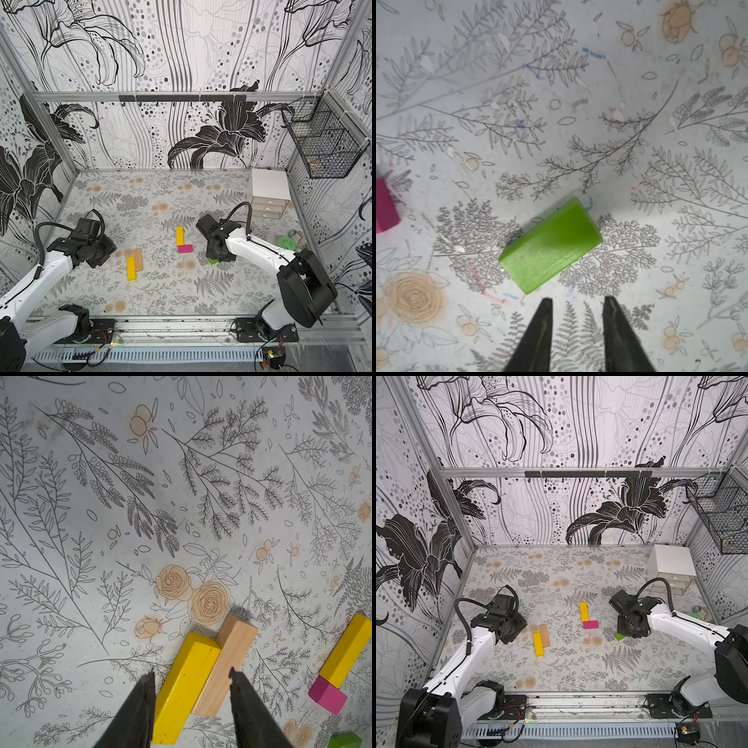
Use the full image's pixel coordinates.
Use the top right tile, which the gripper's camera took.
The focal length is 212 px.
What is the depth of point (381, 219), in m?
0.124
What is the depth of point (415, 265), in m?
0.143
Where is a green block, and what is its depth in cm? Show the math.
Location: (550, 244)
Opposite edges: (510, 276), (590, 217)
Size in the image = sqrt((590 - 510)**2 + (276 - 217)**2) = 99 px
True size ~ 6.1 cm
Distance from the camera = focal length * true size / size in the image = 212 * 6.1 / 99 = 13.1 cm
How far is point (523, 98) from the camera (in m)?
0.126
